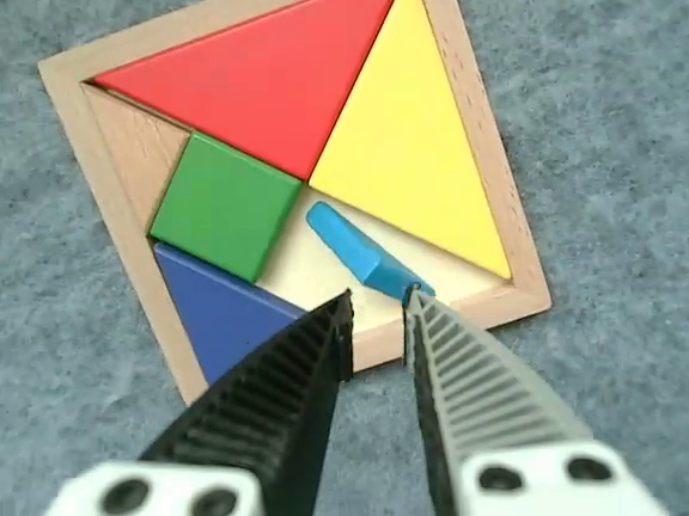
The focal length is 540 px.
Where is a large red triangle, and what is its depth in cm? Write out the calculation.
Position in the image: (261, 85)
Edges: (250, 20), (307, 178)
Span in the image = sqrt((307 - 250)^2 + (178 - 20)^2) = 168 px
Physical span: about 4.7 cm
Depth = focal length * physical span / span in the image = 540 * 4.7 / 168 = 15.1 cm
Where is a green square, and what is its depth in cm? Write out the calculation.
Position in the image: (227, 204)
Edges: (170, 182), (278, 232)
Span in the image = sqrt((278 - 170)^2 + (232 - 182)^2) = 119 px
Physical span: about 3.5 cm
Depth = focal length * physical span / span in the image = 540 * 3.5 / 119 = 15.9 cm
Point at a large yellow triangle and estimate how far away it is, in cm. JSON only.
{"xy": [397, 158], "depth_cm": 15.9}
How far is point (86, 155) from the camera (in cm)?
16.1
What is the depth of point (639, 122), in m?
0.165
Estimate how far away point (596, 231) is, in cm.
17.1
